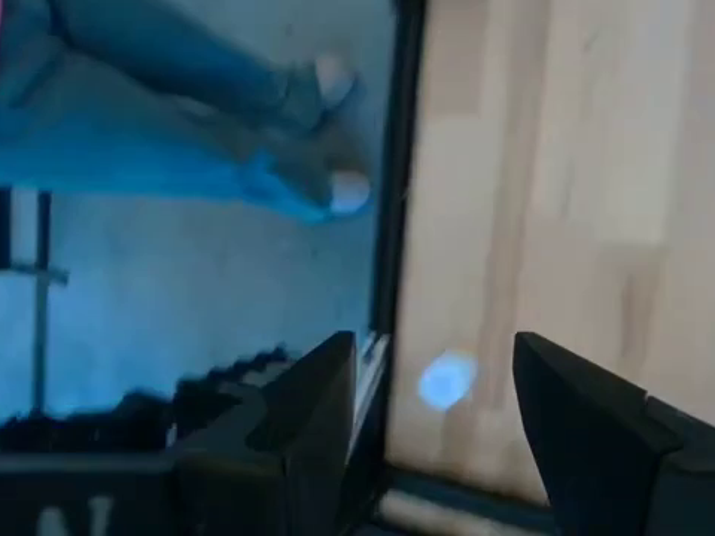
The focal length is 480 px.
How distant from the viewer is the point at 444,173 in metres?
0.39

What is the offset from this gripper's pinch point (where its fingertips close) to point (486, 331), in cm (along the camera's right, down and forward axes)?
(8.5, 3.3, 27.5)

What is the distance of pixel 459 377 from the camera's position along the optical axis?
1.110 ft

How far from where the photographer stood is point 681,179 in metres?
0.32

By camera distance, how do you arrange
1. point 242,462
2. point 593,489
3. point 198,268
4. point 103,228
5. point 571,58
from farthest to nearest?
point 103,228
point 198,268
point 571,58
point 593,489
point 242,462

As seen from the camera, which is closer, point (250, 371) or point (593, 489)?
point (593, 489)

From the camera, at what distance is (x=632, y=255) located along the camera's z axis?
1.095 ft

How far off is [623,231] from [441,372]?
0.547 ft

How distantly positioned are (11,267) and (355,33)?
1.46 meters

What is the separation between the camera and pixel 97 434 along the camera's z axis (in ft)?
1.48

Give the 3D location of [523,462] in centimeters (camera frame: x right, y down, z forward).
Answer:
(13.4, 15.6, 37.7)

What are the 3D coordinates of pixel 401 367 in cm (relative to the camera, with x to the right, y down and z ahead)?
(3.9, 8.6, 41.7)

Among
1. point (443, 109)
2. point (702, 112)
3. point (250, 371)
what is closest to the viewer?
point (702, 112)

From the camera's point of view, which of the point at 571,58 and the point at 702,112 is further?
the point at 571,58

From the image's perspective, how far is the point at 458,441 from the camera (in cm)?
40.0

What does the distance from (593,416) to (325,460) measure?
0.138 ft

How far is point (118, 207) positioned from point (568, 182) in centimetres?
164.5

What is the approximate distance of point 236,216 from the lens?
1.49 m

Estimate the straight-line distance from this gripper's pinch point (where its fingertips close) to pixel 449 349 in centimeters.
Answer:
29.9

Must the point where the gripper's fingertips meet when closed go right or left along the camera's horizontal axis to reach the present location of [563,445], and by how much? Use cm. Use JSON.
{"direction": "right", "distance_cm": 1.7}

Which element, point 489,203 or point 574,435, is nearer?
point 574,435

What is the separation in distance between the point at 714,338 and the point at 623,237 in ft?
0.30

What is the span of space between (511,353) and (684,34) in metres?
0.26

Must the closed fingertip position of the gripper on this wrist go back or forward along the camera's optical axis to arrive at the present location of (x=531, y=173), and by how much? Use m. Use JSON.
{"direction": "forward", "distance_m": 0.252}

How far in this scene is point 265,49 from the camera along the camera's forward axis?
1.37 meters

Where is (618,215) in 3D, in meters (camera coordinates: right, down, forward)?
(0.190, -0.038, 0.336)

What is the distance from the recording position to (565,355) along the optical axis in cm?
8.7
